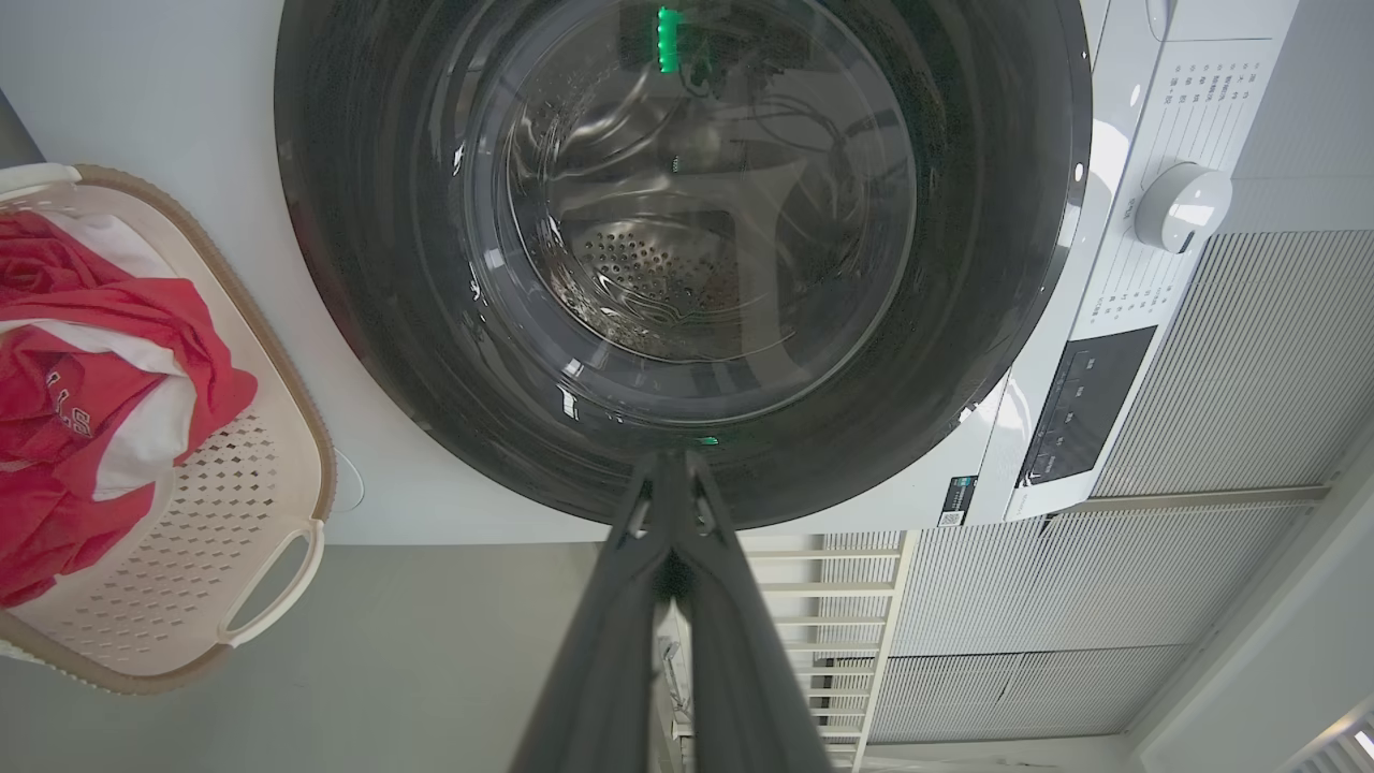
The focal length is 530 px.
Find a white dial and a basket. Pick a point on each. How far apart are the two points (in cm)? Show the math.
White dial: pixel (1185, 205), depth ≈ 31.9 cm
Basket: pixel (126, 626), depth ≈ 32.8 cm
Difference across the image ≈ 73.5 cm
Depth difference = 32.8 - 31.9 = 0.9 cm
Distance = sqrt(difference across the image^2 + depth difference^2) = sqrt(73.5^2 + 0.9^2) = 73.5 cm
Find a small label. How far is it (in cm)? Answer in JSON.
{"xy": [961, 484], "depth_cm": 46.0}
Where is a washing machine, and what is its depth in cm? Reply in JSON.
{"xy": [779, 234], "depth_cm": 37.1}
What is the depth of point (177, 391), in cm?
29.7
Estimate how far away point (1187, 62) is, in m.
0.287
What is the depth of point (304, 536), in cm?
41.9
